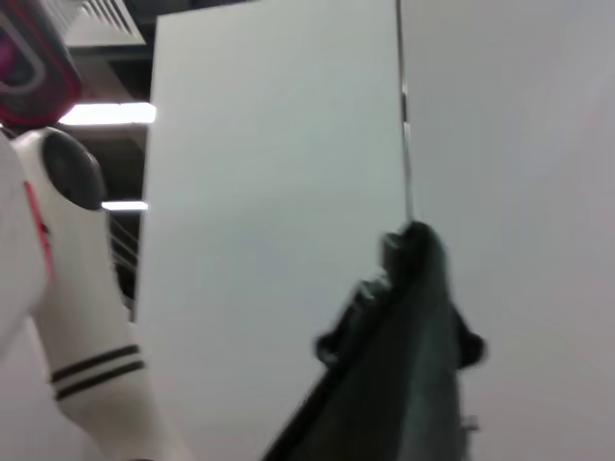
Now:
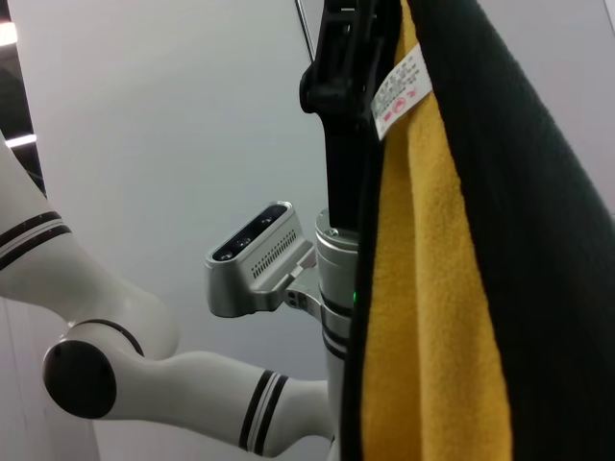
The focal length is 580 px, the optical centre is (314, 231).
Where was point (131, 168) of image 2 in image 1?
[217, 284]
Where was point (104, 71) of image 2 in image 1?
[218, 190]
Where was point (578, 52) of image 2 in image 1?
out of view
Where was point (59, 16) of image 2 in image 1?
[193, 134]
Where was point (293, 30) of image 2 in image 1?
[400, 192]
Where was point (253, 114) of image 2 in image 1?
[343, 261]
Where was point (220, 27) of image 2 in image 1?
[332, 174]
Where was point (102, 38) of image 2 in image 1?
[225, 162]
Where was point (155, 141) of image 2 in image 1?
[246, 264]
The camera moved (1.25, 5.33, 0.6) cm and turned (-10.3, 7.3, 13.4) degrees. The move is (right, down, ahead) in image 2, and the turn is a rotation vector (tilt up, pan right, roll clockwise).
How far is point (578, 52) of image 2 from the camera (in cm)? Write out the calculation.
Same point in image 1: out of view, so can't triangulate
Depth by eye ≈ 66.0 cm
